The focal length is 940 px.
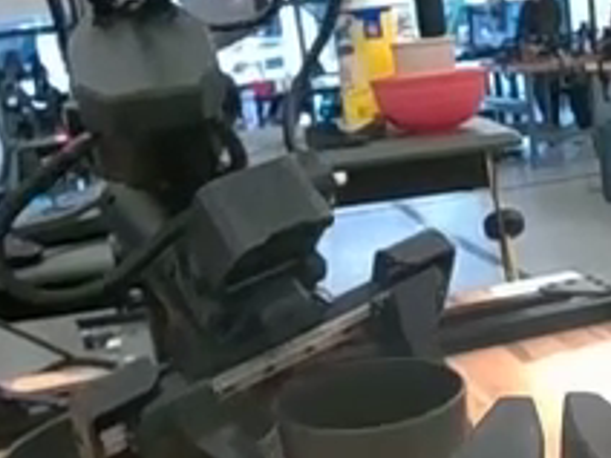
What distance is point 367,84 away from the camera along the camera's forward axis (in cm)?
121.9

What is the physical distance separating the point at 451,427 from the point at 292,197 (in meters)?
0.111

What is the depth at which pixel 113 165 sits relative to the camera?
0.429m

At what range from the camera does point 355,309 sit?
0.424 meters

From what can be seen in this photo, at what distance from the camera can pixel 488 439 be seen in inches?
3.44

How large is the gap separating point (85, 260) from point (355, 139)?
342mm

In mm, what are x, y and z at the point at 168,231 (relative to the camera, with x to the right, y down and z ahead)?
(-57, 2, 421)

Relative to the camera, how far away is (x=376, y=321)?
16.59 inches

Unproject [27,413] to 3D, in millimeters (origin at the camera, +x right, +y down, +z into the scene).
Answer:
(-209, 143, 759)

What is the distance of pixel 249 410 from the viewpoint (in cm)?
39.2

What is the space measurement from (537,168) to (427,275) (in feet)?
19.326

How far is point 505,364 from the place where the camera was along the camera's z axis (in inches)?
28.97

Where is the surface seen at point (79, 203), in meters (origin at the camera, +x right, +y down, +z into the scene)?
(-0.273, -0.030, 1.226)

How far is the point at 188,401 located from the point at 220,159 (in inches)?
4.60

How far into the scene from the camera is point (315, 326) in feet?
1.372

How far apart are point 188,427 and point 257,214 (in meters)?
0.086

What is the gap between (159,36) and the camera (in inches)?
16.23

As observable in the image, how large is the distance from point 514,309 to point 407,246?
1.409ft
